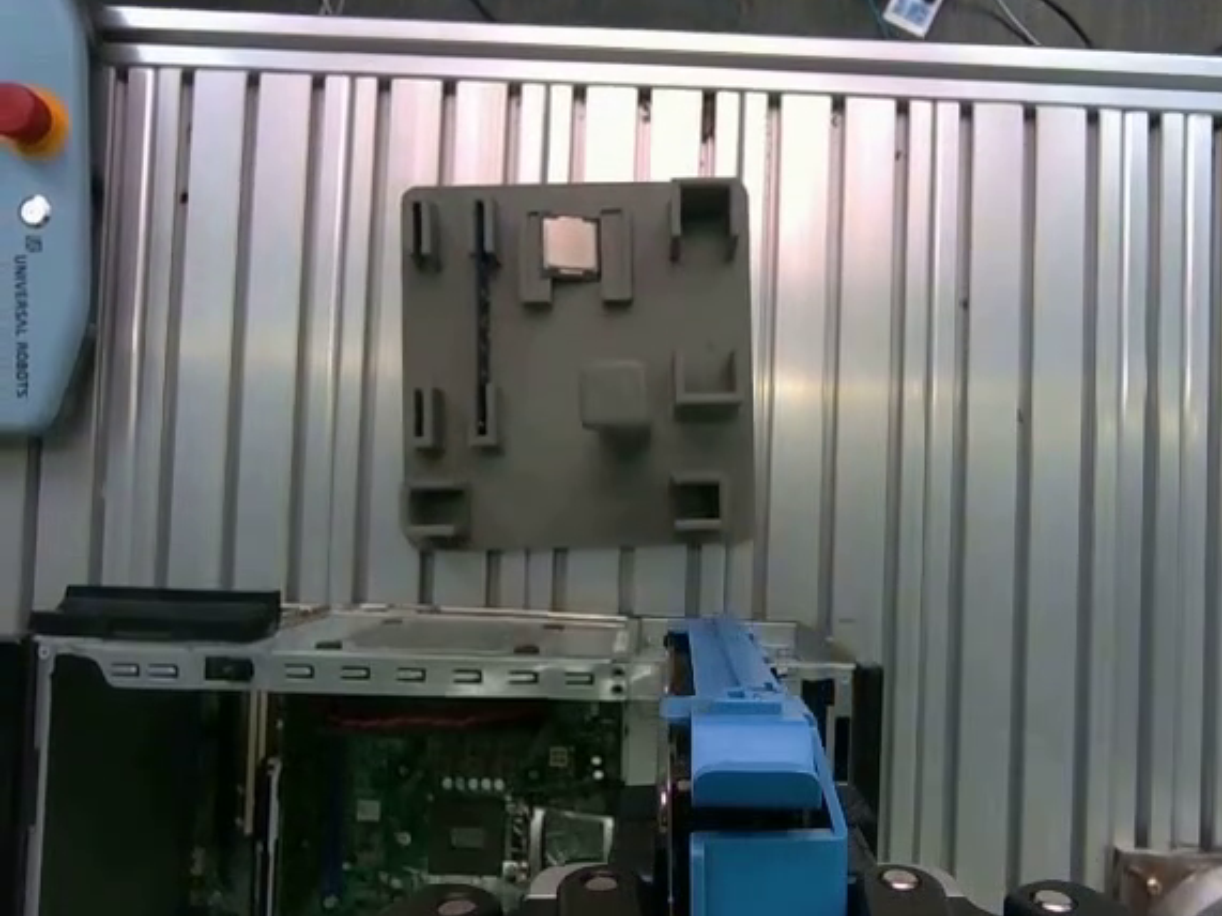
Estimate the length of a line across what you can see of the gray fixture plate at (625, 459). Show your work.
True size ≈ 21.5 cm
Edges: (570, 185), (580, 545)
Size in pixels = √((580 − 570)² + (545 − 185)²) = 360 px
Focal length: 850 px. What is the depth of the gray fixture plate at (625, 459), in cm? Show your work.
Depth = focal length × true size / size in pixels = 850 × 21.5 / 360 = 50.8 cm
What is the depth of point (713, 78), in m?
0.522
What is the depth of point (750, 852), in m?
0.116
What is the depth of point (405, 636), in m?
0.380
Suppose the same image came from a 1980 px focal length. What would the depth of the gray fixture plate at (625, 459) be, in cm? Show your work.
Depth = focal length × true size / size in pixels = 1980 × 21.5 / 360 = 118.2 cm
